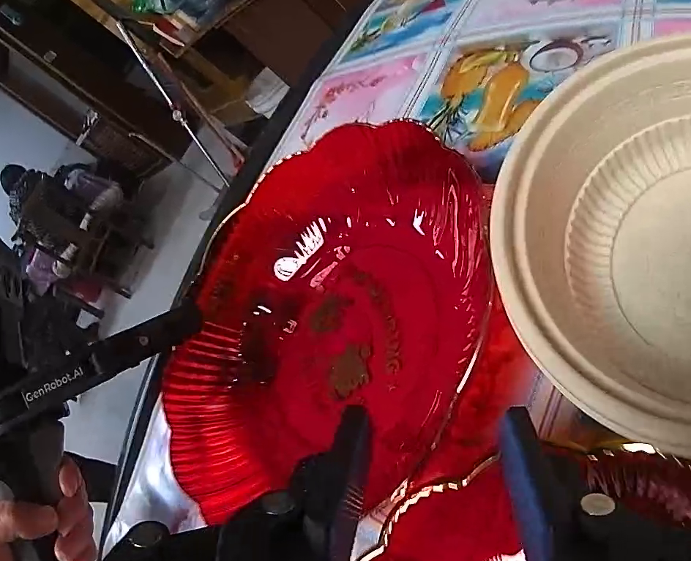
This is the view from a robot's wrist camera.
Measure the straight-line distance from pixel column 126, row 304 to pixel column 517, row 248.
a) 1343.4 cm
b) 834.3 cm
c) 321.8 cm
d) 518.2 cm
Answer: c
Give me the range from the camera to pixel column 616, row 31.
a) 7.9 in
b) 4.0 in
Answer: a
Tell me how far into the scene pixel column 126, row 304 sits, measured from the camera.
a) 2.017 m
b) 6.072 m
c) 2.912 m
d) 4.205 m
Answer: c
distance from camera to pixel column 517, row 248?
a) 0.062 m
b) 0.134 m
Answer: b
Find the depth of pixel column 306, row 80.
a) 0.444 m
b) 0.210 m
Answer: a
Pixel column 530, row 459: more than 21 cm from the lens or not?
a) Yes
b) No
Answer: b
